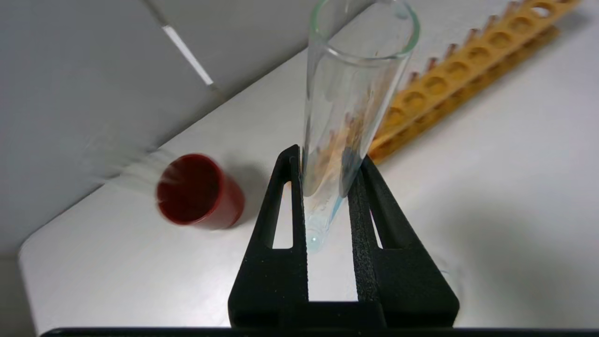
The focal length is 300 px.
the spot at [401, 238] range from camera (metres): 0.084
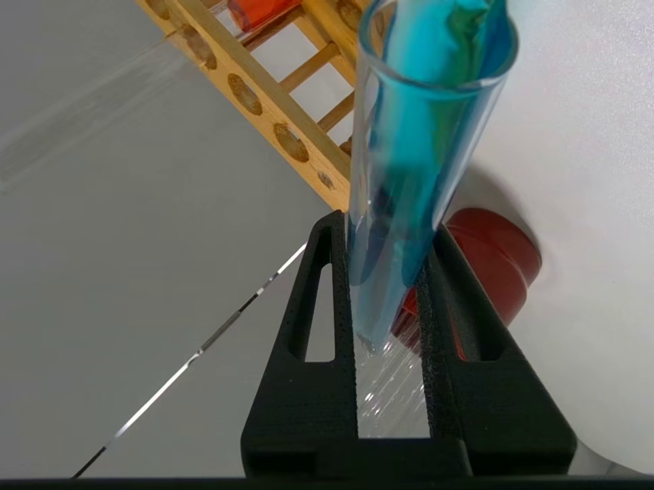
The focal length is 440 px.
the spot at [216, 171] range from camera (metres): 0.405
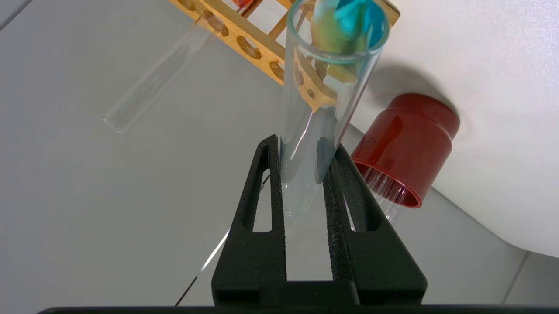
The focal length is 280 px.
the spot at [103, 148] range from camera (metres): 0.380
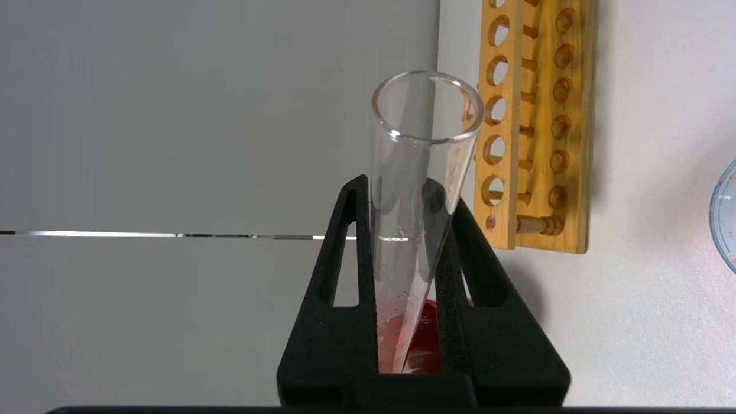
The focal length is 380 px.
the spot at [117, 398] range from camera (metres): 0.367
